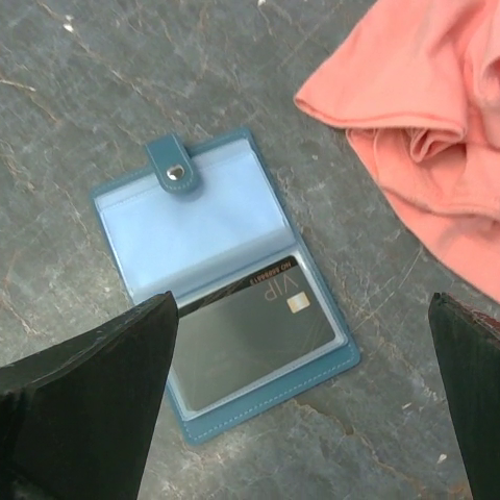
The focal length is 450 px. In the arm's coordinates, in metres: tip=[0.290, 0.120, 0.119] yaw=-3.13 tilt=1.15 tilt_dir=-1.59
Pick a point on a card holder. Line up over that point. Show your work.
Card holder: pixel (203, 236)
Going straight down, the gripper lands at: (289, 328)
Error right in the picture: about -0.049 m
Error up in the picture: about 0.051 m
Picture right, in the arm's axes = (cos(yaw), sin(yaw)) = (cos(-3.13), sin(-3.13)) = (-1.000, -0.012)
Picture up, in the arm's axes = (-sin(yaw), cos(yaw)) = (0.012, -1.000)
Move = error right * picture right + error up * picture up = -0.049 * (-1.000, -0.012) + 0.051 * (0.012, -1.000) = (0.050, -0.050) m
Target = tip + move = (0.290, 0.120) + (0.050, -0.050) = (0.340, 0.070) m
Distance to move = sqrt(0.050^2 + (-0.050)^2) = 0.071 m
Already lined up (within 0.02 m)? 0.071 >= 0.02, so no
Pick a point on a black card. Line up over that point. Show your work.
Black card: pixel (255, 327)
Going straight down, the gripper lands at: (289, 328)
Error right in the picture: about -0.019 m
Error up in the picture: about 0.000 m
Picture right, in the arm's axes = (cos(yaw), sin(yaw)) = (cos(-3.13), sin(-3.13)) = (-1.000, -0.012)
Picture up, in the arm's axes = (-sin(yaw), cos(yaw)) = (0.012, -1.000)
Move = error right * picture right + error up * picture up = -0.019 * (-1.000, -0.012) + 0.000 * (0.012, -1.000) = (0.019, 0.000) m
Target = tip + move = (0.290, 0.120) + (0.019, 0.000) = (0.309, 0.120) m
Distance to move = sqrt(0.019^2 + 0.000^2) = 0.019 m
Already lined up (within 0.02 m)? 0.019 < 0.02, so yes
